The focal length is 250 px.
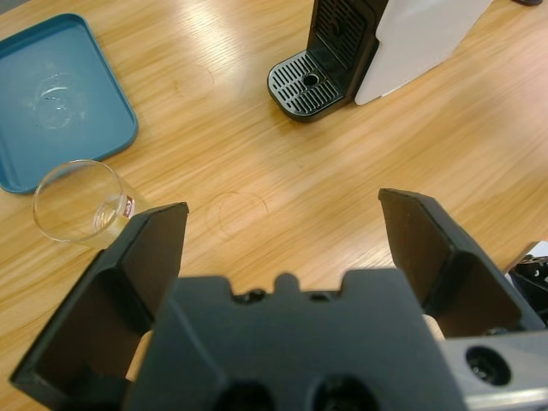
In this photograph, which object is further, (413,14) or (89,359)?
(413,14)

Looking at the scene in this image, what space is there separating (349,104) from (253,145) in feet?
0.482

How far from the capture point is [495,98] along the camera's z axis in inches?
14.57

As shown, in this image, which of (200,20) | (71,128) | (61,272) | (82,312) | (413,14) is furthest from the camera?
(200,20)

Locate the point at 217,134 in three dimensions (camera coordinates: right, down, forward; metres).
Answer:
(-0.080, -0.112, 0.326)

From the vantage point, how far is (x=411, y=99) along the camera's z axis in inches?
14.11

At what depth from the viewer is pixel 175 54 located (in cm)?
35.1

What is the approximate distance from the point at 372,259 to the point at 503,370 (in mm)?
265

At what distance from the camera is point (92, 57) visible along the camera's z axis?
1.112 feet

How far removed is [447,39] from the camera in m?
0.312

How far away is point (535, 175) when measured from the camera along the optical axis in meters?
0.343

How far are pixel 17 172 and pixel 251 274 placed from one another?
1.001 feet

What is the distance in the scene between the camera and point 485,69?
1.254ft

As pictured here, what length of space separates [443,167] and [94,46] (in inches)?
19.65

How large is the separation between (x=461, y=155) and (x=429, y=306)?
0.345 meters

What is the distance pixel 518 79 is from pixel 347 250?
1.309ft

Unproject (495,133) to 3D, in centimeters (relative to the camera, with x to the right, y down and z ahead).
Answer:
(30.6, -12.6, 35.5)

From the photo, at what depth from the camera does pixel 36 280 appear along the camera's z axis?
0.270m

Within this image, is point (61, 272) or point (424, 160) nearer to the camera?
point (61, 272)

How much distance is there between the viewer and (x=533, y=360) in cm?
4.5

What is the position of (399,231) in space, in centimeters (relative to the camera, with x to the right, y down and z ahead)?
(4.9, 0.4, 10.4)

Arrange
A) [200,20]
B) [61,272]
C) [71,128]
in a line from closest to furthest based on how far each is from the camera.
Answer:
1. [61,272]
2. [71,128]
3. [200,20]

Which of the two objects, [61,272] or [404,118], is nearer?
[61,272]
